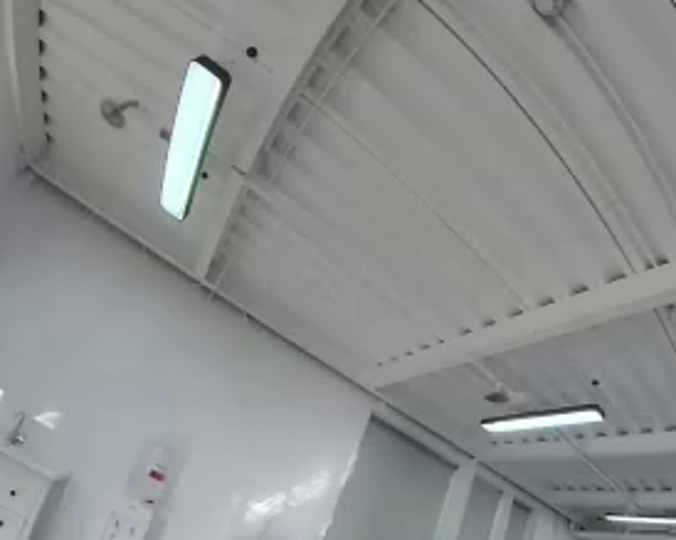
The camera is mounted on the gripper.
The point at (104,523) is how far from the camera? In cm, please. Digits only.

206.7

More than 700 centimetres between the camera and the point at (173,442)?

no

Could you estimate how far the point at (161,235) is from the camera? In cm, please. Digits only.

354.2

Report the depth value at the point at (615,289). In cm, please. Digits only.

181.6

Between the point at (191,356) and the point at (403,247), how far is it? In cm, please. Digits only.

214.6

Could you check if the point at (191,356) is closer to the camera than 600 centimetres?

yes

